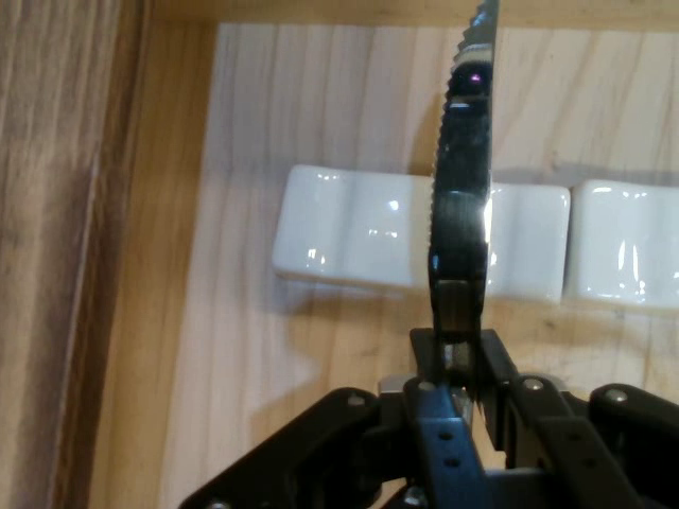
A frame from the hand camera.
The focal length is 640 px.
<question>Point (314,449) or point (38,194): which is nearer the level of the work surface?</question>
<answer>point (38,194)</answer>
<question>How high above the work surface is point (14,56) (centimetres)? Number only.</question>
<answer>10.9</answer>
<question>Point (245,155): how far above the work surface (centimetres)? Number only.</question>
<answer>0.0</answer>
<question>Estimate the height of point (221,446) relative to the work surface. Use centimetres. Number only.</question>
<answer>0.0</answer>
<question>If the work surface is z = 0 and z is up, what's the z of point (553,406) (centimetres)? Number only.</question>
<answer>11.8</answer>
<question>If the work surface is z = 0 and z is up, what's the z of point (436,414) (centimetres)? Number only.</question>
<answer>12.8</answer>
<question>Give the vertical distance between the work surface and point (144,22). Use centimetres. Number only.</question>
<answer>10.1</answer>
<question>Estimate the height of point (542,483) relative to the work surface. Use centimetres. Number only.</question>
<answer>14.1</answer>
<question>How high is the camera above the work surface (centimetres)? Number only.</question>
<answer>25.3</answer>
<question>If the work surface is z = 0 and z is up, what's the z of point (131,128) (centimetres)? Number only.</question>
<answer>10.0</answer>
